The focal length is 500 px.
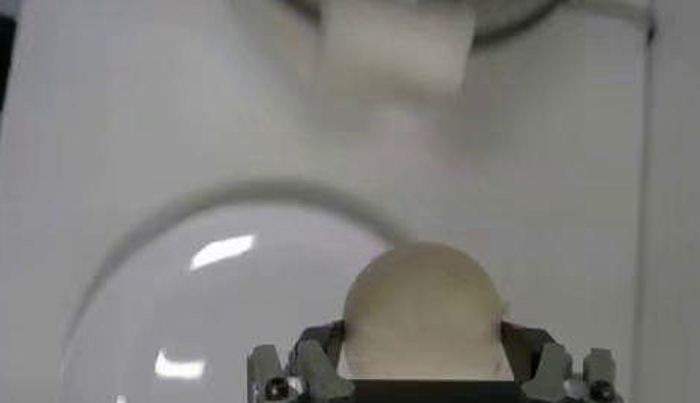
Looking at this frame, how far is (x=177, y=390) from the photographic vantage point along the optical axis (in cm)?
40.1

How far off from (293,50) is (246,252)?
17.9 cm

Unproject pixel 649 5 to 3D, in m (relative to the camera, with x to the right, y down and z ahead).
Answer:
(0.308, -0.202, 0.488)

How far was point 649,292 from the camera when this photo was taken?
46.2cm

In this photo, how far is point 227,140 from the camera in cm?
43.1

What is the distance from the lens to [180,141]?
42.7cm

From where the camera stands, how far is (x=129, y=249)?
41.0 cm

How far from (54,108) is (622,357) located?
0.54m

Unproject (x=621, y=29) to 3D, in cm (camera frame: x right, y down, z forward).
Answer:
(27.3, -17.4, 48.1)

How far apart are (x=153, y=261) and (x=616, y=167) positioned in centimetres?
42.3

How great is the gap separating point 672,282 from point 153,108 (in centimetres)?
49.9

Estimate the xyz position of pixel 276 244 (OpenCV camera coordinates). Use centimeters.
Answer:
(-6.0, 3.7, 42.2)

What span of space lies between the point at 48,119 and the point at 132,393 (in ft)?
0.74

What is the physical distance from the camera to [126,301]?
399 mm

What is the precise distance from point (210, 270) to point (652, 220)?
1.367ft

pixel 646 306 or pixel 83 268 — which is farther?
pixel 646 306

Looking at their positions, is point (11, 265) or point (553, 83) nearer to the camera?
point (11, 265)

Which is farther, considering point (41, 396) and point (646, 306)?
point (646, 306)

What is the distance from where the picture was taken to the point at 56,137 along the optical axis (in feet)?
1.37

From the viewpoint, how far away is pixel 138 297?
0.40 meters

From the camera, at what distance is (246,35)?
0.44 meters
